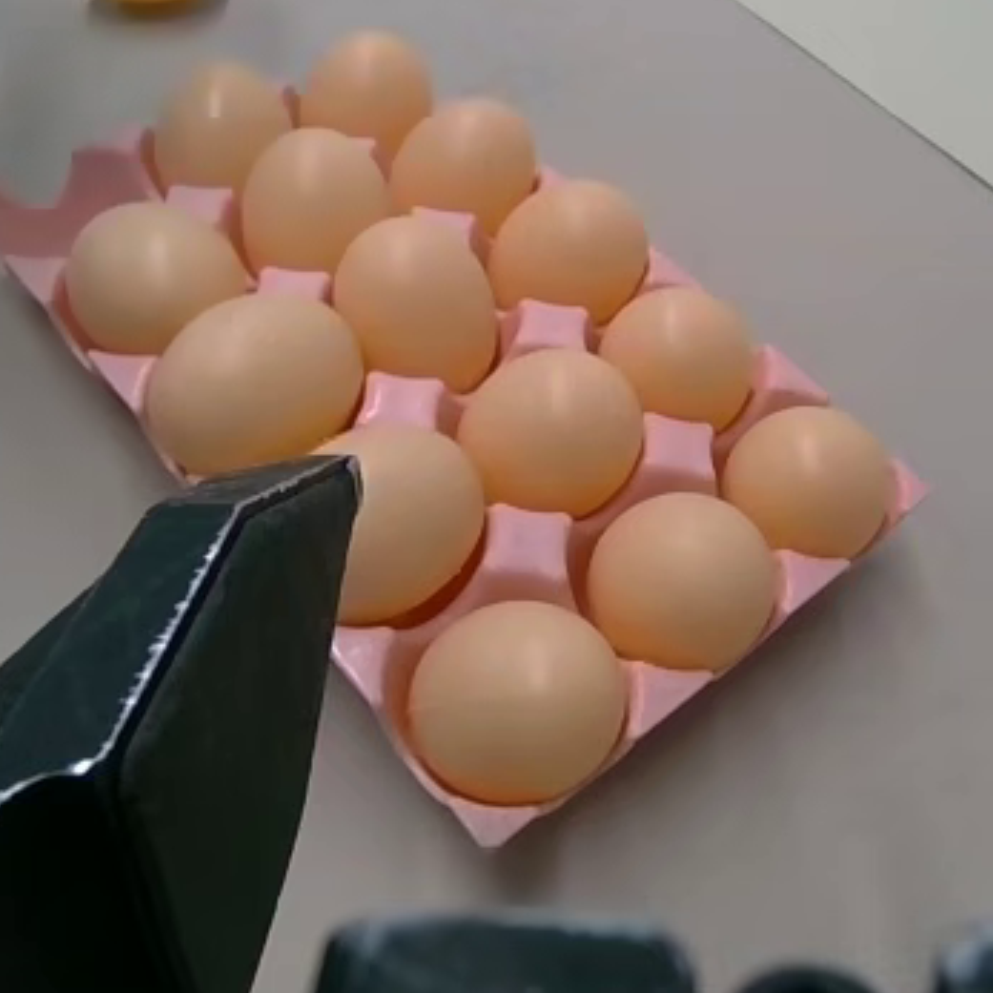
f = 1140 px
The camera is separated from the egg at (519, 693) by 21.0cm.
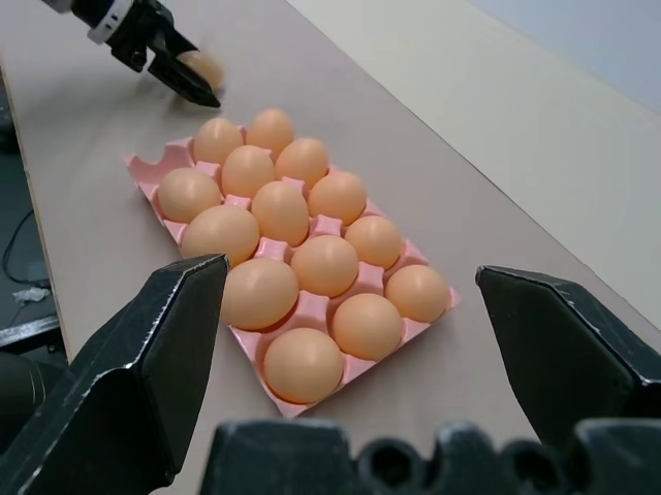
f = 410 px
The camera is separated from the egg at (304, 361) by 20.9cm.
